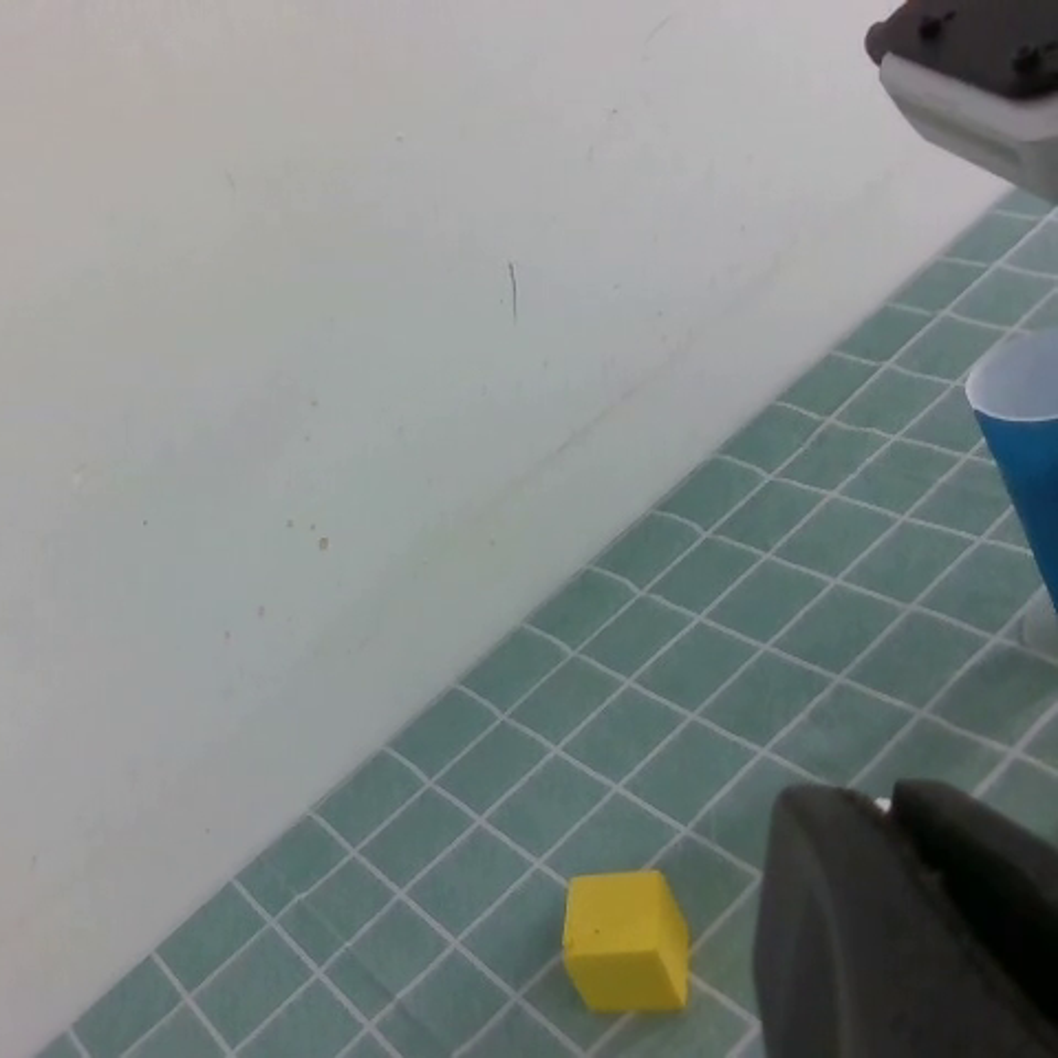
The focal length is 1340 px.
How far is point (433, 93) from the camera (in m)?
0.597
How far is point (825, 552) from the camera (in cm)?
65.3
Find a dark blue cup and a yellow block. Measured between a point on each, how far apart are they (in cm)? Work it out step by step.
Dark blue cup: at (1010, 386), depth ≈ 49.1 cm
Yellow block: at (624, 924), depth ≈ 48.6 cm
Gap across the image ≈ 24.0 cm
Depth gap = 49.1 − 48.6 = 0.5 cm
Straight-line distance = √(gap across the image² + depth gap²) = √(24.0² + 0.5²) = 24.0 cm
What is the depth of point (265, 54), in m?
0.549
